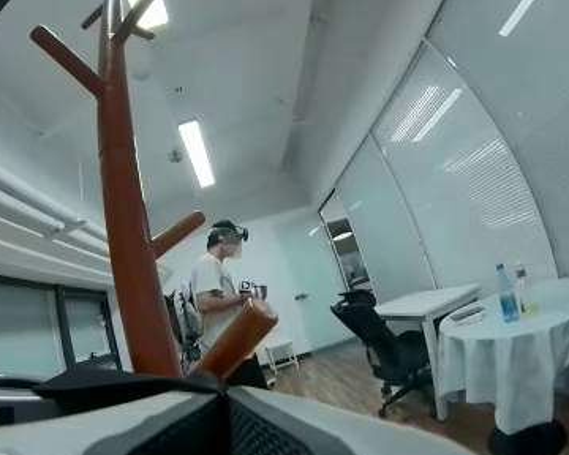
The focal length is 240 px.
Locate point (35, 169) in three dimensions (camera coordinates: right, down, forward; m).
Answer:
(-2.196, -0.656, 1.455)

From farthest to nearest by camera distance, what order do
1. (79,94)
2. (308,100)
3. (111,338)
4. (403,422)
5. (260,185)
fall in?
1. (260,185)
2. (308,100)
3. (111,338)
4. (79,94)
5. (403,422)

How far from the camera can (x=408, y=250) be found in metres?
2.405

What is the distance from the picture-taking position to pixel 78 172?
218.7 cm

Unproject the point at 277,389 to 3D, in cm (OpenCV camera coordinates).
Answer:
(-0.1, 202.5, 262.5)

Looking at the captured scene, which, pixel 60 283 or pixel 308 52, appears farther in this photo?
pixel 308 52

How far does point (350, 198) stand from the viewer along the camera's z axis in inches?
129.59

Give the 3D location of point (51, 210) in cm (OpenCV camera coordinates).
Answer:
(-151.5, -18.1, 112.6)

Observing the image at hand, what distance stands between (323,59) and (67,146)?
10.317 ft

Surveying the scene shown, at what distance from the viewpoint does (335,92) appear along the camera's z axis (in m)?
2.820

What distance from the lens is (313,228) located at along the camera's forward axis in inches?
175.17

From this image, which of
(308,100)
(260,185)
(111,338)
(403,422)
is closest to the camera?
(403,422)

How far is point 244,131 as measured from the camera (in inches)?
135.32

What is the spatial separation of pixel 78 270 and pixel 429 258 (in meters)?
3.439

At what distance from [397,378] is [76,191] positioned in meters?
3.561

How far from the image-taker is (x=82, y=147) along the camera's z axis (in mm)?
2108

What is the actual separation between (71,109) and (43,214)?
1.254 meters

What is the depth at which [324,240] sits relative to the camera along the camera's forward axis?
4403mm

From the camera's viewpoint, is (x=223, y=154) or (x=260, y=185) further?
(x=260, y=185)

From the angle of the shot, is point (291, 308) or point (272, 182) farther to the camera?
point (272, 182)

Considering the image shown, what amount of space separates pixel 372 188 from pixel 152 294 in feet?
9.570

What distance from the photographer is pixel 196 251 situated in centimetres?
394.1

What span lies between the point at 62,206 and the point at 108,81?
169.6 centimetres
